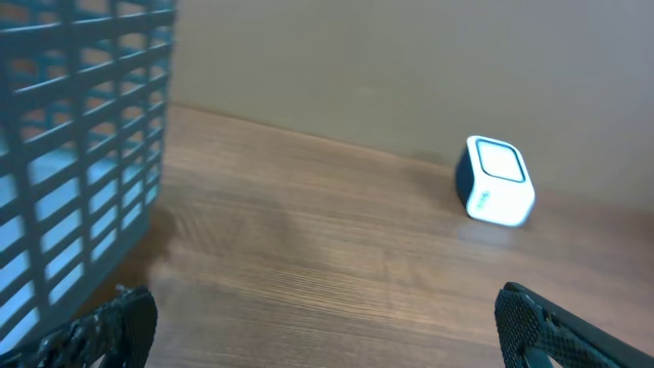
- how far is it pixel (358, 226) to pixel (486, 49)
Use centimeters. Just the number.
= 36.4
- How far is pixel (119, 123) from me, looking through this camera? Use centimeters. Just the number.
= 21.2
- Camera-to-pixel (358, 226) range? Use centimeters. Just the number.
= 41.4
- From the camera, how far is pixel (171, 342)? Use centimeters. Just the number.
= 24.3
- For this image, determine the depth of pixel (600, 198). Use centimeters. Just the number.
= 65.2
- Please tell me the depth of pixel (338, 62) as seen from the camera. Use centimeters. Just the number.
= 55.5
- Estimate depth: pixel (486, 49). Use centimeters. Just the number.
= 52.9
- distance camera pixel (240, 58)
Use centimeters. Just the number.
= 56.2
